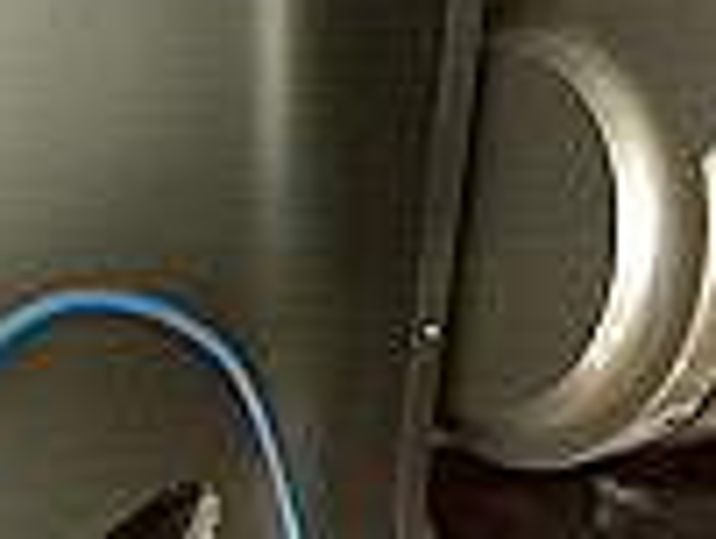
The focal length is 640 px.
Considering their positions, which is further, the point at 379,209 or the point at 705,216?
the point at 379,209

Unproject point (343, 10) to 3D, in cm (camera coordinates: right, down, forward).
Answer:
(-0.4, -7.2, 17.7)

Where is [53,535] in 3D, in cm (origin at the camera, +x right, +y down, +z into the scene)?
(-7.8, 6.8, 15.5)

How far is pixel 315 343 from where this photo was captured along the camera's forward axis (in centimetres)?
18.6

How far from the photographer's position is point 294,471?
192 mm

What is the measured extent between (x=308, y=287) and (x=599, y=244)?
0.260 ft

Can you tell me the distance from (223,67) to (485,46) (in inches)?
2.79

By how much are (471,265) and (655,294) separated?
0.154 ft

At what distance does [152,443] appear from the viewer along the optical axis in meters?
0.169

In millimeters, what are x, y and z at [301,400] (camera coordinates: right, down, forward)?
(-17, 39, 188)

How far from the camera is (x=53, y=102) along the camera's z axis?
15.4cm

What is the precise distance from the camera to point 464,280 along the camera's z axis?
0.570 ft

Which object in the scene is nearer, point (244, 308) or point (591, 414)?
point (591, 414)

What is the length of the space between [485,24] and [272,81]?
2.35 inches

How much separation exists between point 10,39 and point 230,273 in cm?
8.2

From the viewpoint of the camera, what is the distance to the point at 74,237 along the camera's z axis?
0.158m

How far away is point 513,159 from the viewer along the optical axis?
16.1 cm

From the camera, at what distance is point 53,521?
155 millimetres

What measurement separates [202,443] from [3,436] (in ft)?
0.172

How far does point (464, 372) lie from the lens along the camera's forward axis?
0.565ft
